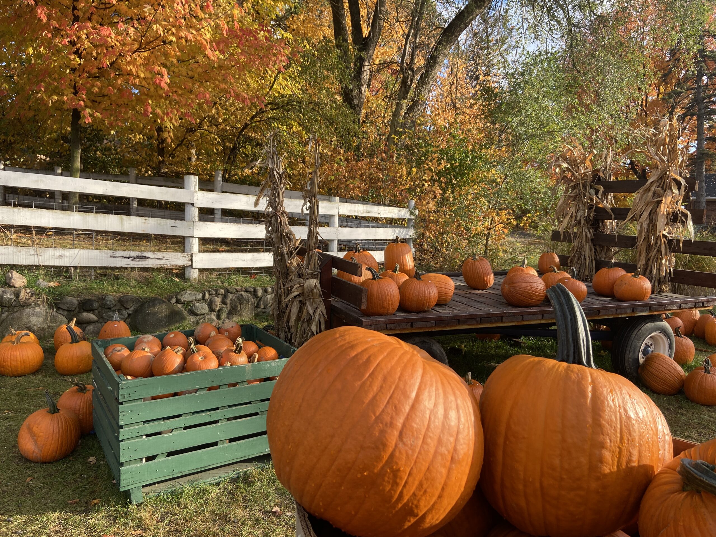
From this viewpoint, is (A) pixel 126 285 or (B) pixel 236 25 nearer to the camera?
(A) pixel 126 285

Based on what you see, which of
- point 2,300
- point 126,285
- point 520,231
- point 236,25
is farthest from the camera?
point 520,231

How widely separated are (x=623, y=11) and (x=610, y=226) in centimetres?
813

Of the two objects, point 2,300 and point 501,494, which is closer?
point 501,494

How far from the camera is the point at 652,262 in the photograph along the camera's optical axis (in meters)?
5.51

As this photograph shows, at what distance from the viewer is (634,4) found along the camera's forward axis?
12.0 meters

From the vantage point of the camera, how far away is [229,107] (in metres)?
11.2

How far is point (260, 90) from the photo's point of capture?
31.6 ft

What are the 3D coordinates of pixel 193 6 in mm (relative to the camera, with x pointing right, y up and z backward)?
(-2264, 3615, -6391)

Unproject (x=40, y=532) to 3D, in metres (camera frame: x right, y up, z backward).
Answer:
(-1.68, -1.40, -2.45)

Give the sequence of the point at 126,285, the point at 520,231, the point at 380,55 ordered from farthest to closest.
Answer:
the point at 520,231
the point at 380,55
the point at 126,285

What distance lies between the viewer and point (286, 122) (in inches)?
445

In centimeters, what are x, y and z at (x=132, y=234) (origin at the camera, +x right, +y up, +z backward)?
(-441, 66, -905)

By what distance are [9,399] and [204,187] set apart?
912 cm

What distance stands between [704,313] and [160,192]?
8891 millimetres

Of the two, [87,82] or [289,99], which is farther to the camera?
[289,99]

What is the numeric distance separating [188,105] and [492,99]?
705 centimetres

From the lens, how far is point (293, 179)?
12.9 meters

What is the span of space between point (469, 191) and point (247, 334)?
7.28 meters

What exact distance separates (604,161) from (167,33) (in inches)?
245

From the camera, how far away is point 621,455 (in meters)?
1.10

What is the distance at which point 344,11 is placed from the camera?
40.2 ft

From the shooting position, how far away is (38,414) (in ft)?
10.4
